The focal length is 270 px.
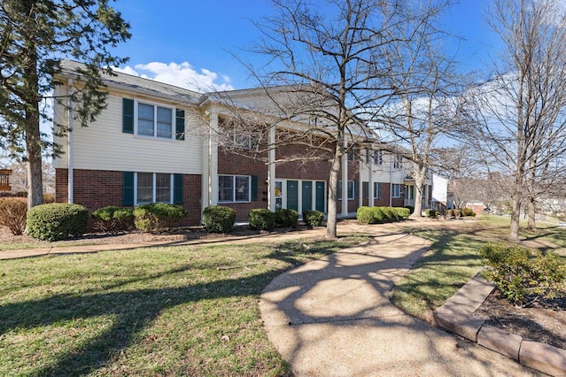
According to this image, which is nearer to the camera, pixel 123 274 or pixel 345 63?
pixel 123 274

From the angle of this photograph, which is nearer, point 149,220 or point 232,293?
point 232,293

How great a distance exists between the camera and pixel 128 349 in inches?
106

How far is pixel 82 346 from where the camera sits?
2697 millimetres

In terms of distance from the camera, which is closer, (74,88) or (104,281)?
(104,281)

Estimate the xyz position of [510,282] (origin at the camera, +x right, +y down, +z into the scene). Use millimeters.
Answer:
(3228, 1337, 3866)

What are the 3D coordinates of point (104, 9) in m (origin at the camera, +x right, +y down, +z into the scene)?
(-5.60, -5.64, 8.53)

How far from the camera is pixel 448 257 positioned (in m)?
6.85

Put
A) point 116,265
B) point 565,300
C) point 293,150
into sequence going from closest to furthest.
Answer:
point 565,300, point 116,265, point 293,150

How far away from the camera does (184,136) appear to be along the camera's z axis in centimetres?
1167

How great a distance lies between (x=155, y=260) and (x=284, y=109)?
5.30 m

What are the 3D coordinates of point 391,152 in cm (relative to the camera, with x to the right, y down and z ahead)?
(349, -115, 871)

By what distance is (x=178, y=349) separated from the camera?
2718mm

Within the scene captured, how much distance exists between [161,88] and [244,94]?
3.68 m

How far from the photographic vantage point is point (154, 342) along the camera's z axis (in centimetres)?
281

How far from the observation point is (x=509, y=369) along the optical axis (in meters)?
2.55

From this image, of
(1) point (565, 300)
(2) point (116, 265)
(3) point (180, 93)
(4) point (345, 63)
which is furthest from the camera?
(3) point (180, 93)

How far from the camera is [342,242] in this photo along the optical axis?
8530 mm

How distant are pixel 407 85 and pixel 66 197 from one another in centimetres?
1136

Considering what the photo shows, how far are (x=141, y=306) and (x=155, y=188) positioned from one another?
8.23 meters

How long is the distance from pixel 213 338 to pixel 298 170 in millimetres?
12884

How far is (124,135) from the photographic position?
33.6 feet

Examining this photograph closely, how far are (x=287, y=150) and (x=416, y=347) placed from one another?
12.7 metres
